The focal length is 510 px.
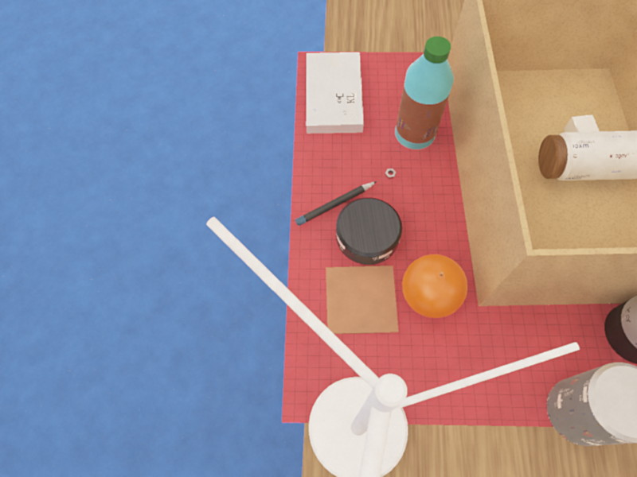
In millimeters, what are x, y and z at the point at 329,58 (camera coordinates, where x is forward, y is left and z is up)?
(778, -17, 277)

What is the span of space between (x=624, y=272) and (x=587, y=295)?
0.08 meters

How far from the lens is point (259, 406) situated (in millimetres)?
1327

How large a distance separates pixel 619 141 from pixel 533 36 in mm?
196

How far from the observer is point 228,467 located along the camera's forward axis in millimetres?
1269

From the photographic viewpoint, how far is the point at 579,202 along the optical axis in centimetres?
69.0

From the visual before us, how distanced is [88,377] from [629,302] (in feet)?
4.22

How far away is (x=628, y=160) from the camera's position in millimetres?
652

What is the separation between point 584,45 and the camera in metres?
0.74

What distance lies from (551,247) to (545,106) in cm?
23.0

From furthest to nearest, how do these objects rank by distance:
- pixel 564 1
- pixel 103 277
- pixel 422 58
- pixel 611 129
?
1. pixel 103 277
2. pixel 611 129
3. pixel 564 1
4. pixel 422 58

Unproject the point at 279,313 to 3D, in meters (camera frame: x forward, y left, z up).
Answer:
(1.428, 0.109, -0.212)

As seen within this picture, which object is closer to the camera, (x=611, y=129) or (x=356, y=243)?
(x=356, y=243)

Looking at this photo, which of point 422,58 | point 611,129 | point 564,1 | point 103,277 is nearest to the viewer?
point 422,58

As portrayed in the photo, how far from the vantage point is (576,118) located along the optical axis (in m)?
0.71

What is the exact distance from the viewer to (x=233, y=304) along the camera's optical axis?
1.44 m

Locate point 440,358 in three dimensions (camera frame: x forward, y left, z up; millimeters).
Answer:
(611, -148, -145)

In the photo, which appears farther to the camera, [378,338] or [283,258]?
[283,258]

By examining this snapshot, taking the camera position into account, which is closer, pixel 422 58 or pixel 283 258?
pixel 422 58

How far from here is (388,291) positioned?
2.113 ft

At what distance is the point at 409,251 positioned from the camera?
66.8 centimetres

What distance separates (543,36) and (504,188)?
32.2 cm

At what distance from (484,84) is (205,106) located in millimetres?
1300
